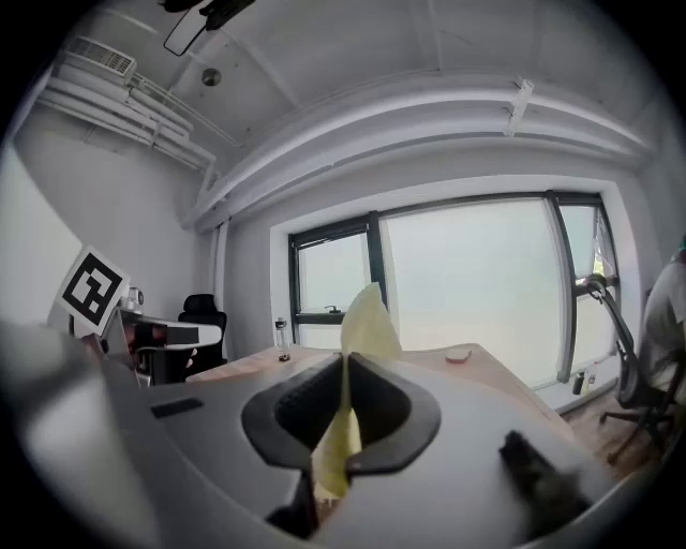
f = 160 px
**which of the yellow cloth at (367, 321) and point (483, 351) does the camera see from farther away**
Point (483, 351).

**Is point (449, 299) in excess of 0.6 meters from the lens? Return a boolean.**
True

